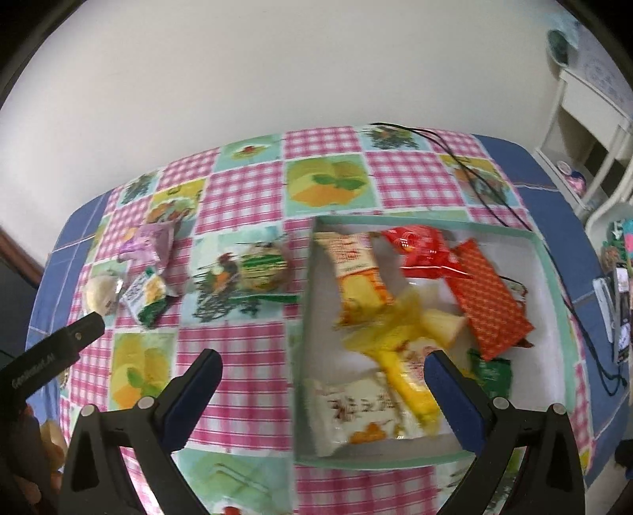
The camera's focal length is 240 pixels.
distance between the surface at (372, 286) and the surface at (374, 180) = 7in
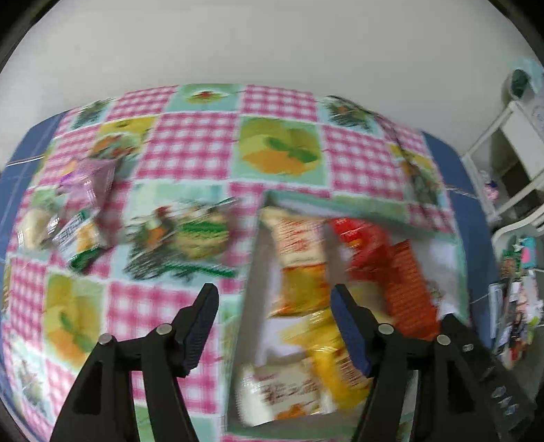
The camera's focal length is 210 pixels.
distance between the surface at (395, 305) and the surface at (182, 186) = 10in
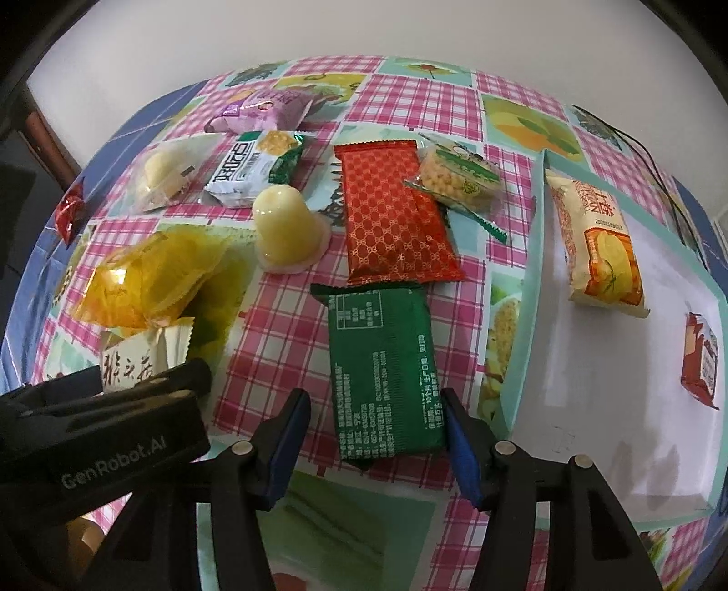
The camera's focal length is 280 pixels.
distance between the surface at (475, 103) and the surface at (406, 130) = 4in
